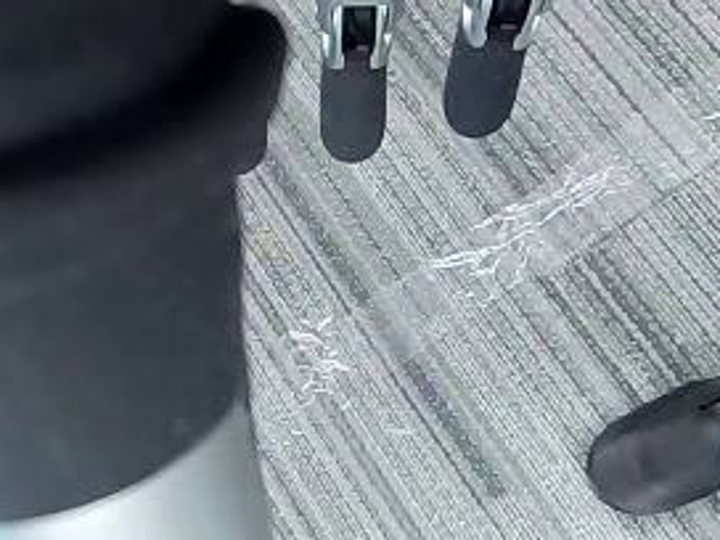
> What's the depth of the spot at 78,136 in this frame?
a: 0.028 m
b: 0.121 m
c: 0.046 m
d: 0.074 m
c
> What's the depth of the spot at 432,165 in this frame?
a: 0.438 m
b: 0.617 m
b
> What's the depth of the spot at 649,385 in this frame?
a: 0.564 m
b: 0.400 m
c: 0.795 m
a
